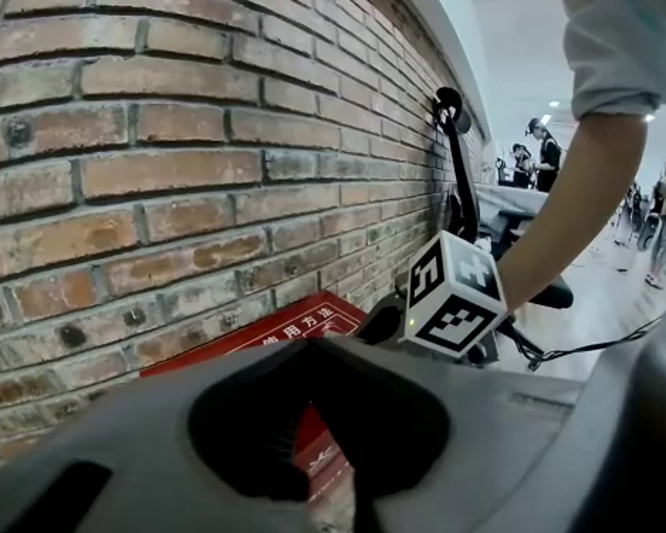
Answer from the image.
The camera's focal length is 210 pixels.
Q: How far is point 149,164 from me, looking through this camera (inches)? Tell me briefly.
A: Approximately 6.8 in.
Q: Give me the range from the camera to point 429,147. Report lengths in inches. Tell me briefly.
A: 31.3 in or so.
Q: Depth to point 486,140, please. Report lengths in inches. Tell me briefly.
A: Roughly 99.1 in from the viewpoint.
